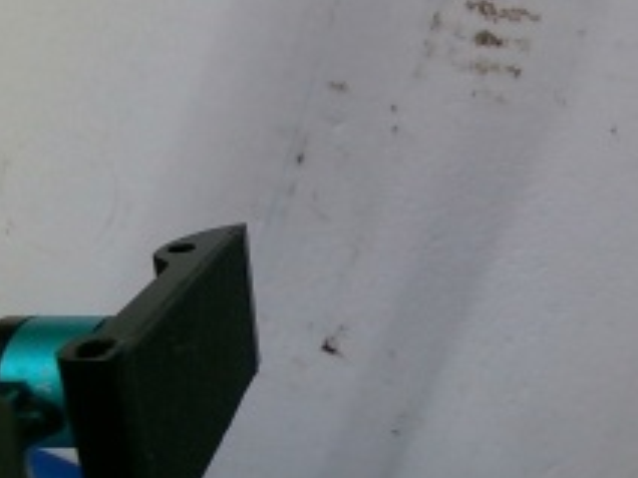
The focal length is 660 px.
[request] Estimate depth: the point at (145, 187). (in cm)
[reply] Maybe 28.0 cm.
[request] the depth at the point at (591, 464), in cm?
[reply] Roughly 24.2 cm.
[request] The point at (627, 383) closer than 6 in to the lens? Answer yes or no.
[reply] No
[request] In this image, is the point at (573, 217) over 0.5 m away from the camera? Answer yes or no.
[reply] No
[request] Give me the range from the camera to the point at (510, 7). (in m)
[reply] About 0.242 m from the camera.
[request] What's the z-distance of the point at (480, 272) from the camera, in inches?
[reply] That's 9.8 in.
